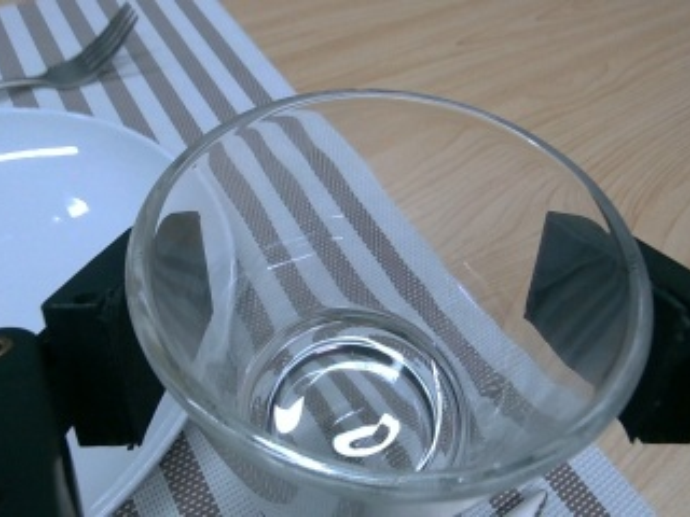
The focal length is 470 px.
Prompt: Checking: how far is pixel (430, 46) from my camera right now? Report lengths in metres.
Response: Approximately 0.311 metres

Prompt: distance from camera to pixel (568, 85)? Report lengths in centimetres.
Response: Approximately 30.1 centimetres

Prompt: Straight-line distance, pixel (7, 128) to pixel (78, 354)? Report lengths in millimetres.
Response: Approximately 203 millimetres

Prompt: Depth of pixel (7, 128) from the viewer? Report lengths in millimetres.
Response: Approximately 218 millimetres

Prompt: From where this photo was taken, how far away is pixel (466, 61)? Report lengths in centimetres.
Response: Approximately 30.5 centimetres

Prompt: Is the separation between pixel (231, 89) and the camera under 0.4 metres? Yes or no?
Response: Yes

